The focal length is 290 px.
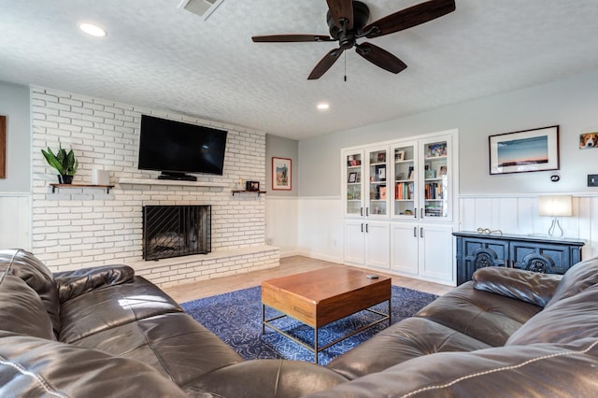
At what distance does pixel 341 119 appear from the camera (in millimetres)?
4559

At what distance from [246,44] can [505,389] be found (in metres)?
2.65

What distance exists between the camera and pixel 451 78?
10.0ft

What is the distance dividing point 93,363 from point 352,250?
15.8 ft

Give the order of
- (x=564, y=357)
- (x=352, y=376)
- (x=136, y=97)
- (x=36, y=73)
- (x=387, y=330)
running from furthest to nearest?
(x=136, y=97) → (x=36, y=73) → (x=387, y=330) → (x=352, y=376) → (x=564, y=357)

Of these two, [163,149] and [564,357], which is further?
[163,149]

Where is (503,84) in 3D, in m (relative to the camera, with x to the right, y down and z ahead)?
(2.31, -1.30, 3.23)

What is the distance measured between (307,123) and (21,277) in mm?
4053

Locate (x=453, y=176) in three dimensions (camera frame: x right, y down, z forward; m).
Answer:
(2.13, -0.32, 3.92)

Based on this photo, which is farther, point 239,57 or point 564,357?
point 239,57

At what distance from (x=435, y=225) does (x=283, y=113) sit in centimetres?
275

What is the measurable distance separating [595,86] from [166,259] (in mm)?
5448

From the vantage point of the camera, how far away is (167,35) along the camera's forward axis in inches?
89.9

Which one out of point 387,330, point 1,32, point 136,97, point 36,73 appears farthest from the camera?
point 136,97

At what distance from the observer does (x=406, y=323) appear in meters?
1.62

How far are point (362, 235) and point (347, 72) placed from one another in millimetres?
2882

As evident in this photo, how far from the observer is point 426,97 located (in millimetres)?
3625

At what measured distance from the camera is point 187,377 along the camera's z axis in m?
1.08

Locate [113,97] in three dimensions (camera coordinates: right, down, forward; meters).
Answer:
(-2.37, -1.29, 3.64)

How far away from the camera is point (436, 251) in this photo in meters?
4.04

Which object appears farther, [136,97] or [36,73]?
[136,97]

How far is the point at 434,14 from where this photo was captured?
66.7 inches

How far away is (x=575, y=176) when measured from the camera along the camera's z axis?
3068mm
